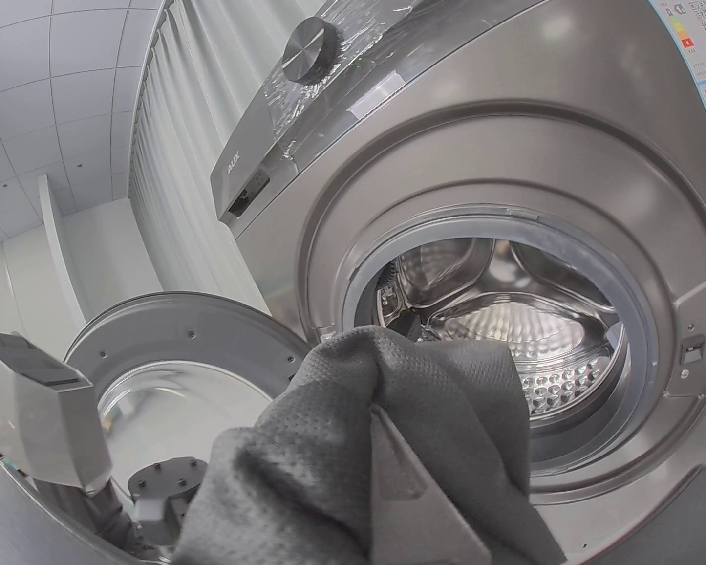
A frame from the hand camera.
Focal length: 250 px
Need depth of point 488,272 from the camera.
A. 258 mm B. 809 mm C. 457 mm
C. 457 mm
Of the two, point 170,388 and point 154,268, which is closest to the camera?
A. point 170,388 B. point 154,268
A. point 170,388
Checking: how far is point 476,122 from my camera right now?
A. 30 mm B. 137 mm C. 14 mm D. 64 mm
B. 137 mm
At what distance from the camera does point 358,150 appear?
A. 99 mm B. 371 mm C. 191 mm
C. 191 mm
